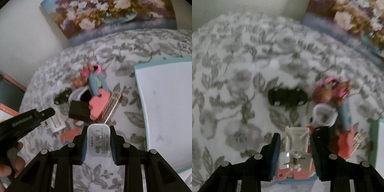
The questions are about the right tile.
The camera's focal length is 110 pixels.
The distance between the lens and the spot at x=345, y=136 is 17.1 cm.
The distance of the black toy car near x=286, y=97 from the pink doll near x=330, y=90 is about 8.7 cm.
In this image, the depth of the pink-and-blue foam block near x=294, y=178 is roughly 13.9 cm.
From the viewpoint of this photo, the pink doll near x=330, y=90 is 20.6 cm away.
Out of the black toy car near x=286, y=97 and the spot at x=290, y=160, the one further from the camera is the black toy car near x=286, y=97.
